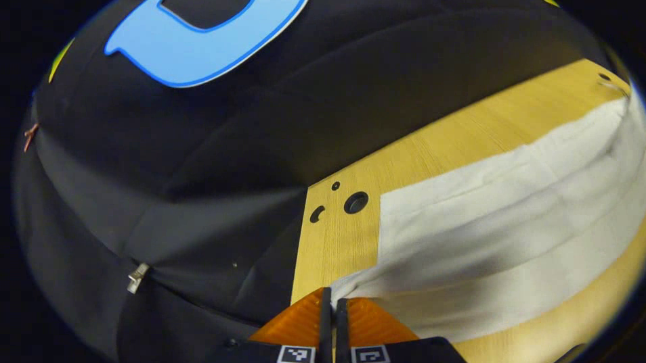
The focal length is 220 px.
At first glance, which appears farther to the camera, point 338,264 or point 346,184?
point 346,184

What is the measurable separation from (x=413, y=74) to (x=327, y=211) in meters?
0.356

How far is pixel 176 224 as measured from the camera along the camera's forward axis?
1.499 feet

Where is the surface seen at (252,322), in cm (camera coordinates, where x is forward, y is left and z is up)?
(50.2, 22.3, -47.9)

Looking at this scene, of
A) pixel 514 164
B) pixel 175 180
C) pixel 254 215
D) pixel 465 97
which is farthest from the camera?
pixel 254 215

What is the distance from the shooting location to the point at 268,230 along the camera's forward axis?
56.6 centimetres

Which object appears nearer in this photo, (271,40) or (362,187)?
(271,40)

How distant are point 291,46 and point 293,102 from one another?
0.370ft

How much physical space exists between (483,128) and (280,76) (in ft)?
1.266

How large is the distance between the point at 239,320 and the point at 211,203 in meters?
0.406

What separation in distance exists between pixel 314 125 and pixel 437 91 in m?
0.251

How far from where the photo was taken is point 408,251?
0.261 m

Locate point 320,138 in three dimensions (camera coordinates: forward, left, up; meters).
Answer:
(0.425, 0.005, 0.097)

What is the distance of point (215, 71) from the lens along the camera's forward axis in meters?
0.263

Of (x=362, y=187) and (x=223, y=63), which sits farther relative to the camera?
(x=362, y=187)

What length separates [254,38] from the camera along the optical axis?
23.5 cm

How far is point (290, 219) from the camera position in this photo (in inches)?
23.00

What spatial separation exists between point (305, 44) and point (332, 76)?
0.075 metres

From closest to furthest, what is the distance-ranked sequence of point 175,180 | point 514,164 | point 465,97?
point 514,164 < point 465,97 < point 175,180

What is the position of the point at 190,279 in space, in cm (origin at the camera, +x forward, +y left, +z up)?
(45.8, 37.1, -29.8)

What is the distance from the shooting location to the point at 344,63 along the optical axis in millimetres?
293

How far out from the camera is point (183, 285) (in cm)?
44.3

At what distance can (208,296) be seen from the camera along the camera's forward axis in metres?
0.472
